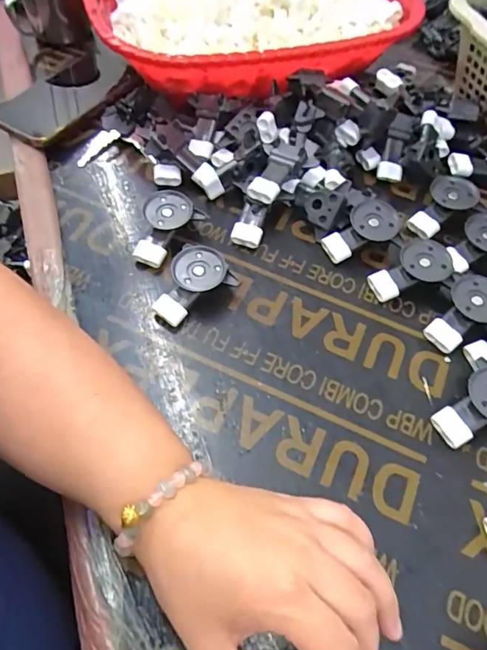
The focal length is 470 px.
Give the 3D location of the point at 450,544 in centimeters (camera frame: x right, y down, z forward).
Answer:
(13.6, 14.4, 31.5)

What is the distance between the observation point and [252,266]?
41.9 cm

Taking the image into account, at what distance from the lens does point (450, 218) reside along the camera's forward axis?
0.435 metres

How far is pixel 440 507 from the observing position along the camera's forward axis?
326 millimetres

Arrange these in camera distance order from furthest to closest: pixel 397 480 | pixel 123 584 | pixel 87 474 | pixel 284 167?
pixel 284 167 > pixel 397 480 > pixel 123 584 > pixel 87 474

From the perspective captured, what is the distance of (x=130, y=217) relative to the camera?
0.437 meters

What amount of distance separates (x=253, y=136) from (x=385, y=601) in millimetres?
377

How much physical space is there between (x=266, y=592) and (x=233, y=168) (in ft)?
1.123

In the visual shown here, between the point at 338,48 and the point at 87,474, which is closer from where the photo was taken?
the point at 87,474

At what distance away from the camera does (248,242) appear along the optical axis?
42.2 cm

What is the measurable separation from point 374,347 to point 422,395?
51mm

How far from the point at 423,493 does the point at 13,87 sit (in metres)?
0.613

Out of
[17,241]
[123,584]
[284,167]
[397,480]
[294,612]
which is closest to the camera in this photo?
[294,612]

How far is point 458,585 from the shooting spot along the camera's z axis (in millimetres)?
304

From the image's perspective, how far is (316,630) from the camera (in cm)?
22.7

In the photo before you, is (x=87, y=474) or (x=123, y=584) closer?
(x=87, y=474)

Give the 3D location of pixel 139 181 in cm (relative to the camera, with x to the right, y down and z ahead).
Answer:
(-10.3, -14.3, 46.4)

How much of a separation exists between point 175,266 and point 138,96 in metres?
0.228

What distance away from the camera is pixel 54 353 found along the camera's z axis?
0.994 ft

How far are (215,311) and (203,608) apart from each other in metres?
0.216

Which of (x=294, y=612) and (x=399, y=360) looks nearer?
(x=294, y=612)

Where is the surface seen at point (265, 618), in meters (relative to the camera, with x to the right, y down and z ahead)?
(0.010, 0.138, 0.229)

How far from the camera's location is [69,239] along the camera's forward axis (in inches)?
16.69
